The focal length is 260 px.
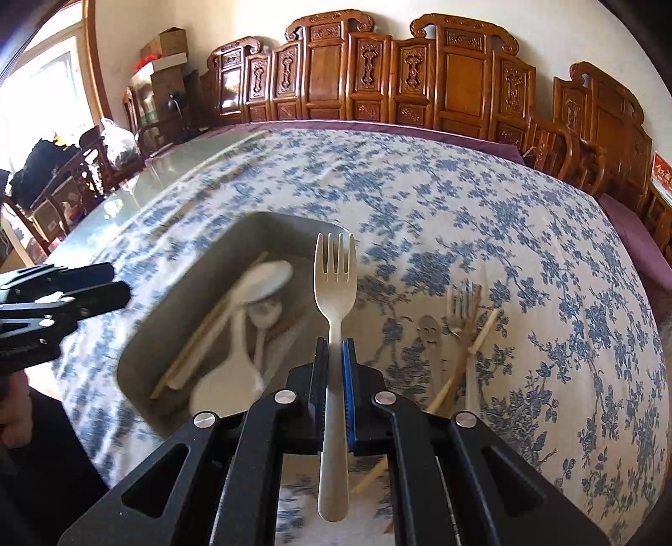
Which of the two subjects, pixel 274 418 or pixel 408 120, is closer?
pixel 274 418

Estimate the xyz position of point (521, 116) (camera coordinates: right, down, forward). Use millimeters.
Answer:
(849, -759, 751)

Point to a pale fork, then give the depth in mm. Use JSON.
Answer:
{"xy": [334, 294], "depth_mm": 147}

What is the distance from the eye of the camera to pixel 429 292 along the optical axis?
0.760 feet

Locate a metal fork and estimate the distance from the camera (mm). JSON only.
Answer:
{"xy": [460, 306], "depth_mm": 219}

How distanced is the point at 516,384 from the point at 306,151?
547 mm

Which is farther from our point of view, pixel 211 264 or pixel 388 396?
pixel 211 264

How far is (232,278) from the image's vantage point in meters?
0.253

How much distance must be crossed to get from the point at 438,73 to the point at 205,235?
1223 millimetres

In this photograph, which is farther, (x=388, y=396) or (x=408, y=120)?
(x=408, y=120)

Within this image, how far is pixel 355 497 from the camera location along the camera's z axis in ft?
0.409

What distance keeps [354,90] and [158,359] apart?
4.507 feet

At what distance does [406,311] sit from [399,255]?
7.3 centimetres

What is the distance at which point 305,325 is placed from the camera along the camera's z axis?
218 millimetres

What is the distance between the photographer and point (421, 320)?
21.4 cm

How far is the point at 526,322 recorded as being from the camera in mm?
198

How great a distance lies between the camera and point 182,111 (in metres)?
1.270

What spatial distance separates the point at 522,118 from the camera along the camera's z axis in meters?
0.755

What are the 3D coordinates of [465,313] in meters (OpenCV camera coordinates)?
(0.119, 0.028, 0.213)

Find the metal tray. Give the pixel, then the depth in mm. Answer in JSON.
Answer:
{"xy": [139, 348], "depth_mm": 160}
